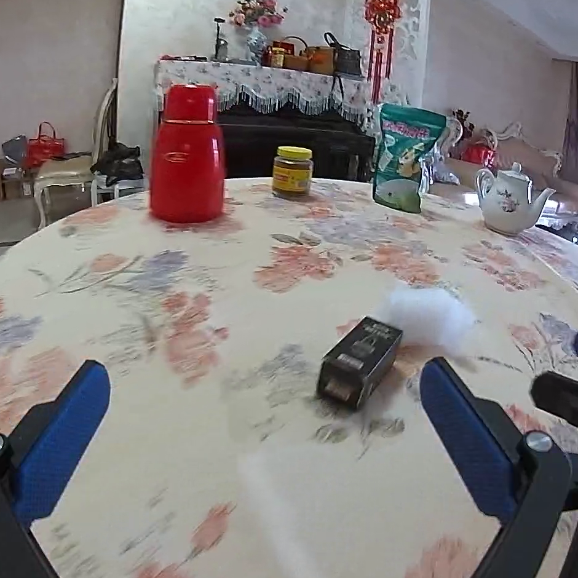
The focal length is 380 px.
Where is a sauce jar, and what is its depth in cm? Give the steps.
Location: (292, 165)
Opposite edges: (273, 171), (311, 173)
Span in pixels = √((311 - 273)² + (173 - 171)²) = 38 px
Real span ≈ 8.6 cm
Distance = focal length · real span / span in pixels = 380 · 8.6 / 38 = 86.0 cm
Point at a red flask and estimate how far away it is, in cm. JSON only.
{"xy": [186, 159], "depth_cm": 60.8}
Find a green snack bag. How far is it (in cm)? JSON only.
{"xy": [408, 131], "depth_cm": 81.1}
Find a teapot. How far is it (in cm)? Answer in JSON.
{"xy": [507, 206], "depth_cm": 74.2}
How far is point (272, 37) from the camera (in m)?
2.575
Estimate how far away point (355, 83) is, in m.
2.631
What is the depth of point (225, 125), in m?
2.303
